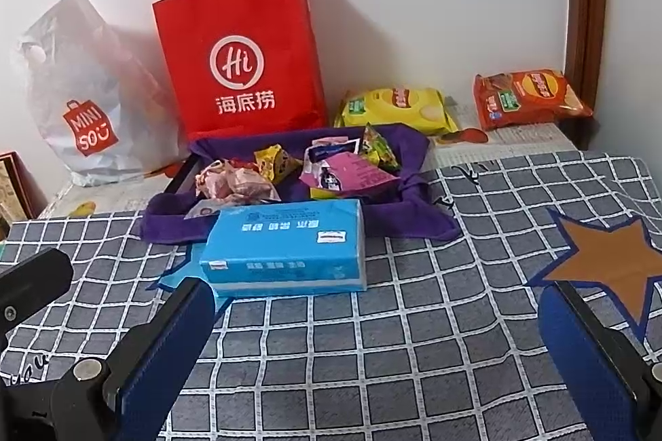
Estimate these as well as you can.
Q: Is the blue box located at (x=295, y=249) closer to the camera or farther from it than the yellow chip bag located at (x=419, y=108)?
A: closer
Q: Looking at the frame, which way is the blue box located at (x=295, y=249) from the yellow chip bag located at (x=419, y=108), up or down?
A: down
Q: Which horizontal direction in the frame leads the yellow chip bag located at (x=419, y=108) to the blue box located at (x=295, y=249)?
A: left
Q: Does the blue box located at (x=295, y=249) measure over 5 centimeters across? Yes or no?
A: yes
